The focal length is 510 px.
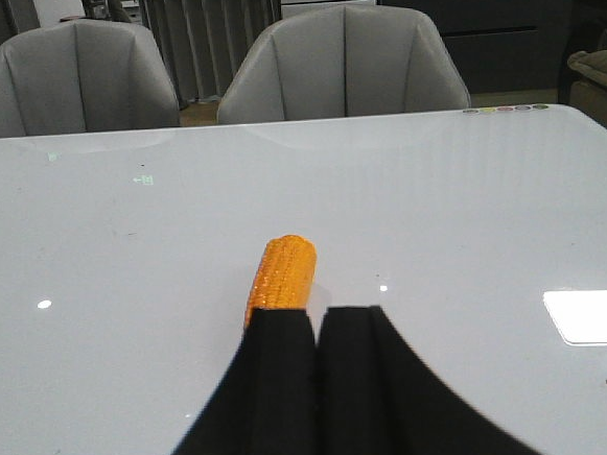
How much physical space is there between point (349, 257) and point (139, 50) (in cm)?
87.3

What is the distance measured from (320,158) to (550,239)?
33.3cm

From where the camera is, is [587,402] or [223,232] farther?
[223,232]

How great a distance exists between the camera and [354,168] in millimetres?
674

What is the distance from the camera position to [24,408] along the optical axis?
0.353 m

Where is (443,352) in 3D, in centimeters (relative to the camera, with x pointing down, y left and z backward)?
(8.7, -9.8, -36.5)

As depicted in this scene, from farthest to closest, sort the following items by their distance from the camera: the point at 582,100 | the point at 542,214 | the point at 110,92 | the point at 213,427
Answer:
the point at 582,100, the point at 110,92, the point at 542,214, the point at 213,427

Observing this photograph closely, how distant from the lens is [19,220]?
61.8 cm

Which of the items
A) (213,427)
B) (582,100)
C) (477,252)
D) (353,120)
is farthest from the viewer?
(582,100)

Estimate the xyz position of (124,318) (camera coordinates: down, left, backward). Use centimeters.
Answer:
(7.5, 14.7, -43.1)

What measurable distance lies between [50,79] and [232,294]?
3.202ft

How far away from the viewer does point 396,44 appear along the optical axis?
97.6 cm

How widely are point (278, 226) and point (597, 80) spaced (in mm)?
1309

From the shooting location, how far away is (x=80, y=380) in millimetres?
372

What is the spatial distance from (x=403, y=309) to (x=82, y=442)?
24.1cm

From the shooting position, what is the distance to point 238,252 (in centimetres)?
51.1

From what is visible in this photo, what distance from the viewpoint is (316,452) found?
0.078 metres

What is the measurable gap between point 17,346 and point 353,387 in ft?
1.307

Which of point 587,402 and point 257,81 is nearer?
point 587,402

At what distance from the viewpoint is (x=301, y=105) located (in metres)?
1.042

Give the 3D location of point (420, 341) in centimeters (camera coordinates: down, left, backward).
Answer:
(8.3, -8.5, -37.7)

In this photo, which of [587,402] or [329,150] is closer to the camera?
[587,402]

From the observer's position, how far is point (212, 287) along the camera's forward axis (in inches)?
18.10
